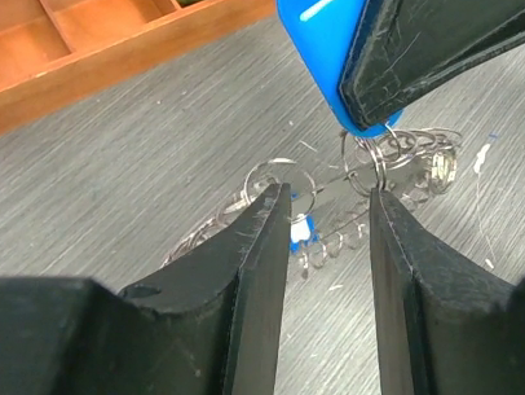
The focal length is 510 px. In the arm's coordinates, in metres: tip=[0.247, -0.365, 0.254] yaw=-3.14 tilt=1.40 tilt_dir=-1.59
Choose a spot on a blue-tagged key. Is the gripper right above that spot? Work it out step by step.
Blue-tagged key: pixel (323, 33)
Where the gripper would land: (327, 195)
Gap right in the image ≈ -0.010 m
Gap up in the image ≈ 0.017 m
Image right, in the arm's axes = (cos(yaw), sin(yaw)) = (cos(-3.14), sin(-3.14)) = (-1.000, -0.002)
Image up, in the arm's axes = (-sin(yaw), cos(yaw)) = (0.002, -1.000)
Move = gap right × image right + gap up × image up = -0.010 × (-1.000, -0.002) + 0.017 × (0.002, -1.000) = (0.010, -0.017) m
Goal = tip + move = (0.247, -0.365) + (0.010, -0.017) = (0.257, -0.382) m
Distance to move = √(0.010² + (-0.017)²) = 0.01972 m
Lined up (within 0.02 m)? 0.01972 < 0.02, so yes
